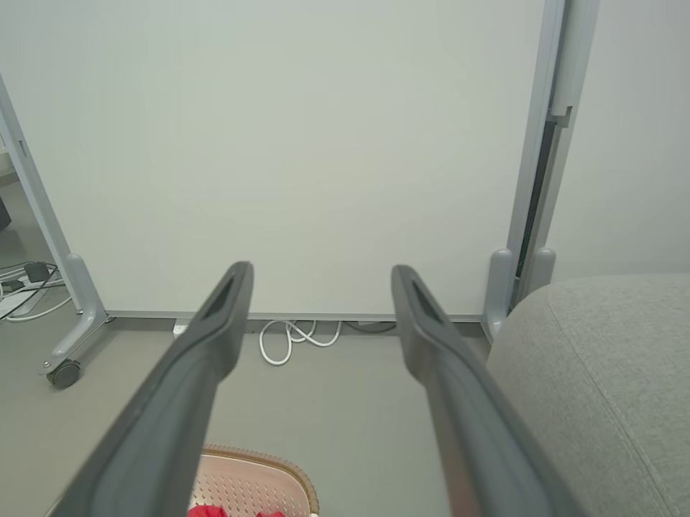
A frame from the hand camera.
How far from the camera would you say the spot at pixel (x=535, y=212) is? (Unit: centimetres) approx. 68.9 centimetres
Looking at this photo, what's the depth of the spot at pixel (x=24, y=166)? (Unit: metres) approx. 0.690 metres
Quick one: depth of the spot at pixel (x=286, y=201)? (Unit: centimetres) approx. 69.5 centimetres
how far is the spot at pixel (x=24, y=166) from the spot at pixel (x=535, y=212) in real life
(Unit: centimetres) approx. 105.0 centimetres
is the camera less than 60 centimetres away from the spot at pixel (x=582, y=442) yes
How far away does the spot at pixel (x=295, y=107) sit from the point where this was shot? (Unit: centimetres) approx. 60.9 centimetres
